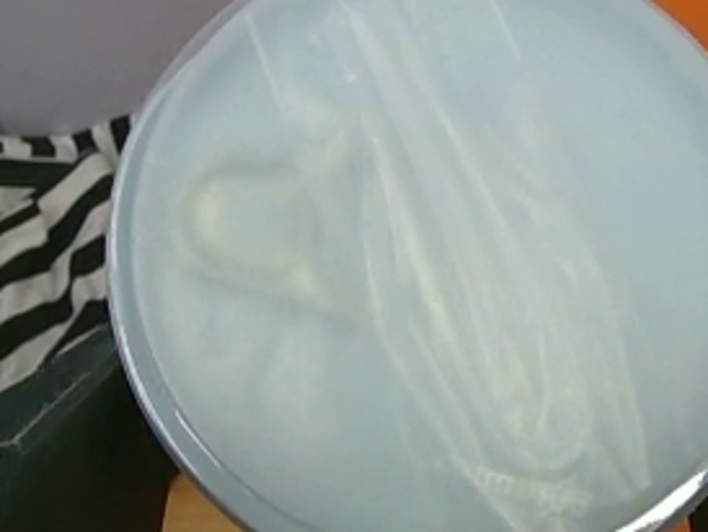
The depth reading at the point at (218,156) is 114 millimetres.
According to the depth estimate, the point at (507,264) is 108 millimetres from the camera.
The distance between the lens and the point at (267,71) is 117 millimetres.
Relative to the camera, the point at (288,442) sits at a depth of 103 millimetres.
